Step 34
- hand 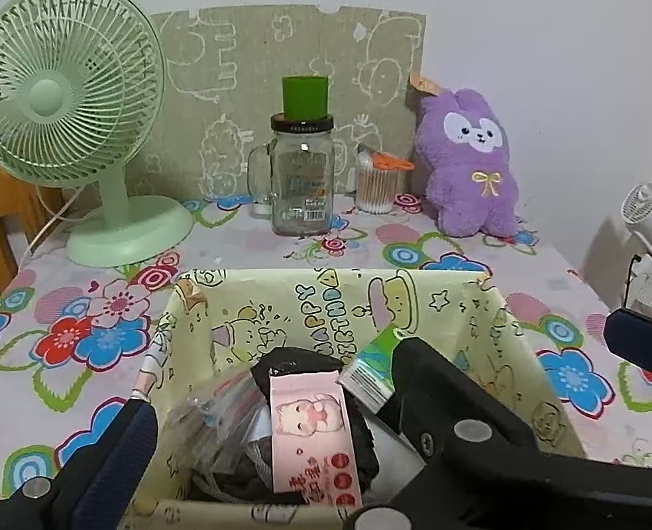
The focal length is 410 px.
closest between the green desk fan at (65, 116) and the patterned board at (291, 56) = the green desk fan
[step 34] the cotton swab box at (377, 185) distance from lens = 0.527 meters
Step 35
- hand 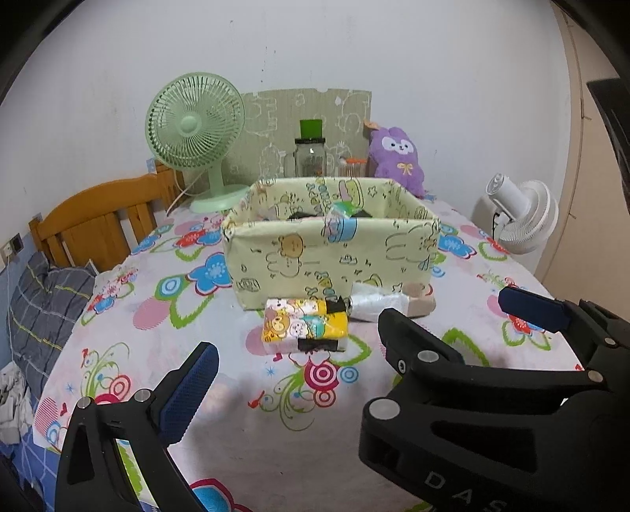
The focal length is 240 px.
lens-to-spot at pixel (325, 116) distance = 0.557 meters
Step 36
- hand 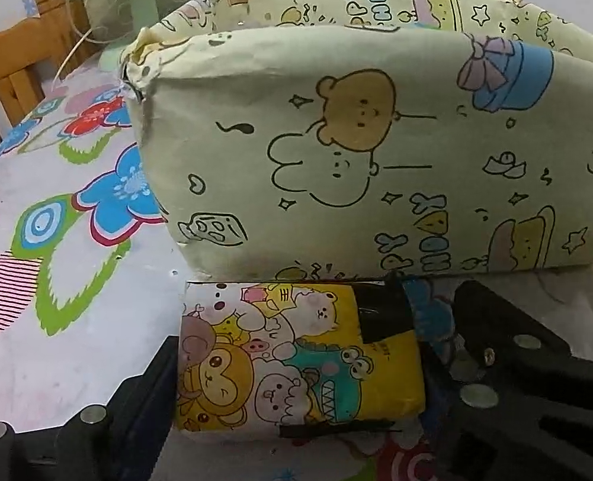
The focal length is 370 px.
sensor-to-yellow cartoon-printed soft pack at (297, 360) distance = 0.096 meters
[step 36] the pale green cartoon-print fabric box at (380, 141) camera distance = 0.089 meters
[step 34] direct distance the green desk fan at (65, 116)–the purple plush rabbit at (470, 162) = 0.453 meters
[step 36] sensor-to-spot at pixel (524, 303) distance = 0.129 meters
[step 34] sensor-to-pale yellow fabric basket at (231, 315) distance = 0.243 meters
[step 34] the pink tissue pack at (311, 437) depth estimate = 0.185 meters
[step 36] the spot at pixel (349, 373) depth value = 0.093 meters
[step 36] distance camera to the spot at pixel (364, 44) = 0.069 meters
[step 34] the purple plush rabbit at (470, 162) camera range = 0.484 meters
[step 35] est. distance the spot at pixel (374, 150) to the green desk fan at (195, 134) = 0.430 meters
